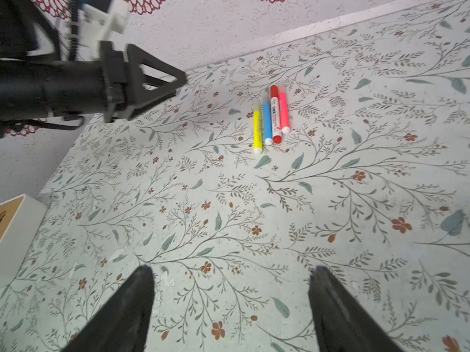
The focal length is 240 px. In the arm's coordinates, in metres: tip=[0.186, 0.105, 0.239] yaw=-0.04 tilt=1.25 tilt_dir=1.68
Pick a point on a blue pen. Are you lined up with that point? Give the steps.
Blue pen: pixel (267, 102)
Where the gripper would land if it went straight down: (318, 341)
Error right in the picture ≈ -0.014 m
Error up in the picture ≈ 0.381 m
Picture right, in the arm's axes = (cos(yaw), sin(yaw)) = (cos(-0.04), sin(-0.04)) = (0.999, -0.040)
Picture up, in the arm's axes = (-sin(yaw), cos(yaw)) = (0.040, 0.999)
Move = error right × picture right + error up × picture up = -0.014 × (0.999, -0.040) + 0.381 × (0.040, 0.999) = (0.001, 0.381) m
New position = tip + move = (0.186, 0.105) + (0.001, 0.381) = (0.187, 0.486) m
Length of the move = √(0.001² + 0.381²) = 0.381 m
Lined up (within 0.02 m)? 0.381 ≥ 0.02, so no
